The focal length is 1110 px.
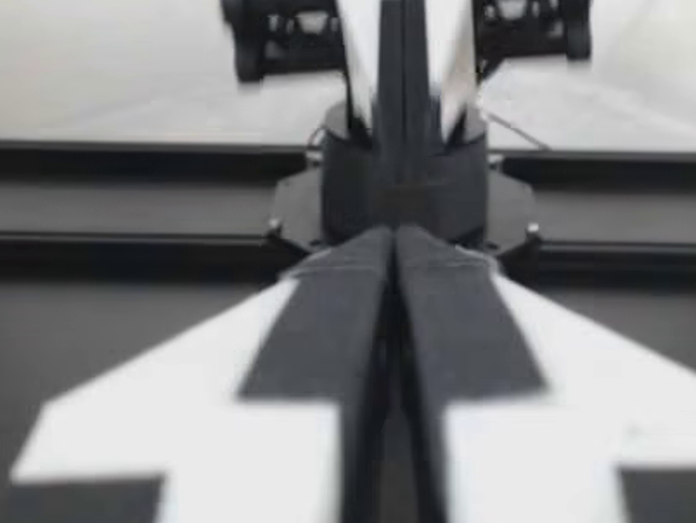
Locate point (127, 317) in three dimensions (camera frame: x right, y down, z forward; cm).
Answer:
(-12.9, 3.3, 65.8)

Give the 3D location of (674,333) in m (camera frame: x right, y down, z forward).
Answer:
(0.194, 0.043, 0.650)

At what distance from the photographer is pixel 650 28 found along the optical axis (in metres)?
0.854

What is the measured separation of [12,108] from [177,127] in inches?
4.86

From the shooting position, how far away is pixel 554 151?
2.736ft

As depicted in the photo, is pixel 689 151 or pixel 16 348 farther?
pixel 689 151

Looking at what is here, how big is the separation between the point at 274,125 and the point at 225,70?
58 millimetres

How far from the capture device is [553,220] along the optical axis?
775mm

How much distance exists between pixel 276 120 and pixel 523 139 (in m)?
0.197

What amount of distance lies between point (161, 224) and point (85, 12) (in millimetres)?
195

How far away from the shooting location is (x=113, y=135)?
86.9cm

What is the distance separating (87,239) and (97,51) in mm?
198

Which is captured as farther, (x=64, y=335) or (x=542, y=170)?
(x=542, y=170)

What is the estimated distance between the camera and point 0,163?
2.678 ft

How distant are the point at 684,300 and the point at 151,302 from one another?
0.328 meters

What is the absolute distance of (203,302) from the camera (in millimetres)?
670

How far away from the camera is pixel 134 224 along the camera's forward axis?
740 millimetres

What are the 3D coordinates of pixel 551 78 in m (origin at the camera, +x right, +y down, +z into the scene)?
(0.173, -0.156, 0.930)

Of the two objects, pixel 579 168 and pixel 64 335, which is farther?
pixel 579 168

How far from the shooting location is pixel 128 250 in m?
0.708

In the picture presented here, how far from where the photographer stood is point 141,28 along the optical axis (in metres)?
0.833
